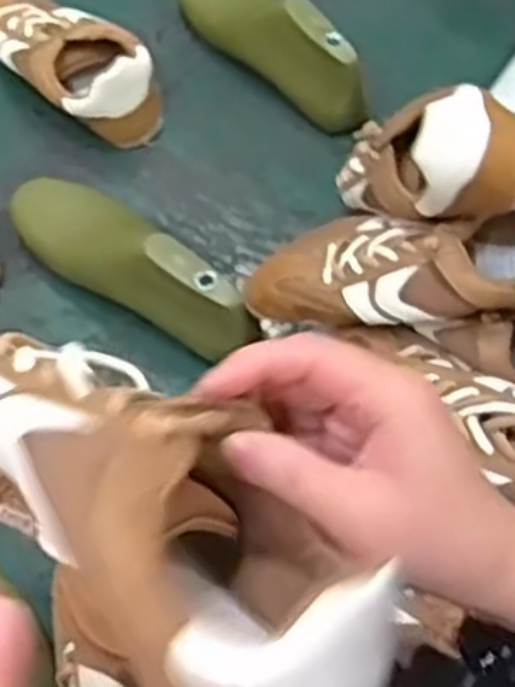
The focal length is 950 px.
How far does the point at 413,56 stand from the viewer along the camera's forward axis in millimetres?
930

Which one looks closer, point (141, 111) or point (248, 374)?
point (248, 374)

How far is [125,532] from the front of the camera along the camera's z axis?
0.274 meters

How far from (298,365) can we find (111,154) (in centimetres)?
61.9

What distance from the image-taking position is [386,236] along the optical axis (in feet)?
2.154

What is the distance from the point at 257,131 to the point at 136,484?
66.5 centimetres

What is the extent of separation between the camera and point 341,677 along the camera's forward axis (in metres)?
0.267

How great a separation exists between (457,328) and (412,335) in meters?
0.032

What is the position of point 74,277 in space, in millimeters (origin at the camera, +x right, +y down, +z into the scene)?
(-151, -54, 789)

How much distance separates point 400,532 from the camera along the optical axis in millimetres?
316

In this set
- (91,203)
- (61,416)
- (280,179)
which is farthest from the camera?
(280,179)

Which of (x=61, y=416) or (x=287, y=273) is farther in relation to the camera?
(x=287, y=273)

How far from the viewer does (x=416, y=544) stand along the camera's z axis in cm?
31.6

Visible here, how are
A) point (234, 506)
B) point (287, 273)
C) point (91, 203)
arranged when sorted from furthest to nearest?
point (91, 203) > point (287, 273) > point (234, 506)

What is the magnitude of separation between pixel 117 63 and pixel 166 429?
0.625m

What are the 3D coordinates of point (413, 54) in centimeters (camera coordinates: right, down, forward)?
(15.1, -27.9, 93.0)

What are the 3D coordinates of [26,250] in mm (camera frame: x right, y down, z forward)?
(-199, -80, 827)

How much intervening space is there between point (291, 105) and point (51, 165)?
22.9 cm

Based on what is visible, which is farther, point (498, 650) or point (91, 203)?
point (91, 203)

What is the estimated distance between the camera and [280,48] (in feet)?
2.826

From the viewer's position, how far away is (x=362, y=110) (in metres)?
0.849

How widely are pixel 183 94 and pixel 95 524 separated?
0.719 m

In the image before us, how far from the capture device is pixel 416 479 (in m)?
0.314
